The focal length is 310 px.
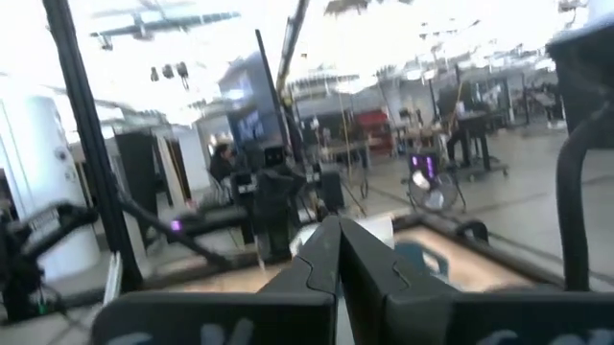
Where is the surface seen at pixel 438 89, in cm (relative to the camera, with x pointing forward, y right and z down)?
(459.7, 193.7, -126.0)

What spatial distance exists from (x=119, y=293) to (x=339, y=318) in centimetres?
54.0

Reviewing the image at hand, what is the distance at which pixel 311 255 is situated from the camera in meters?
0.08

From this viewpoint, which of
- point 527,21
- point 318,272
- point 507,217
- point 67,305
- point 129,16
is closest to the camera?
point 318,272

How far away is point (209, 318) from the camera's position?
3.6 cm

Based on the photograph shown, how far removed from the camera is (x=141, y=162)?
369.3 cm

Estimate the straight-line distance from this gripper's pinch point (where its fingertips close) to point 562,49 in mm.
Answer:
375

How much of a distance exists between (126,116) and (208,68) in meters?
1.28

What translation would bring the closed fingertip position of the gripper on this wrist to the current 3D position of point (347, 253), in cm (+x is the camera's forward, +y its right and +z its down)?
(-2.3, 0.0, 0.3)

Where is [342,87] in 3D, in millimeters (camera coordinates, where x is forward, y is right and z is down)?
(4649, 505, -1297)

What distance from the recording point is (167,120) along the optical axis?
4.23m

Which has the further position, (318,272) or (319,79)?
(319,79)

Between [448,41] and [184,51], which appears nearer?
[184,51]

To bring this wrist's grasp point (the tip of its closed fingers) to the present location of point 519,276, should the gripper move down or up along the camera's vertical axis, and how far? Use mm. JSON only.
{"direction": "down", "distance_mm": 142}

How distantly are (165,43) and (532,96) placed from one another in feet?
16.85

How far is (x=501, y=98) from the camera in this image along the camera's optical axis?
450.7 centimetres

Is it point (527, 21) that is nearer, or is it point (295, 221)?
point (295, 221)

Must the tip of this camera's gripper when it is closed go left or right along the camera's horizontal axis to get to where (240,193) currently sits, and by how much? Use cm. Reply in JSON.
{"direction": "left", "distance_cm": 13.9}

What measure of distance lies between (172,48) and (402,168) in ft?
11.72

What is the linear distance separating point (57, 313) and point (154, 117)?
3.97 meters

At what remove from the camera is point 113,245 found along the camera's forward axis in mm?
699

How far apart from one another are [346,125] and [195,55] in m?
2.31

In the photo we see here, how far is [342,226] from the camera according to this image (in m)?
0.10

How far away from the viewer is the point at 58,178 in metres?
3.38

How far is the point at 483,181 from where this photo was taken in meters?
4.13

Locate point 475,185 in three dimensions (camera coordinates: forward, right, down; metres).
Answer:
(4.012, 2.164, 0.141)

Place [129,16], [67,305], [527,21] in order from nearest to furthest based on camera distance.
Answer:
1. [67,305]
2. [129,16]
3. [527,21]
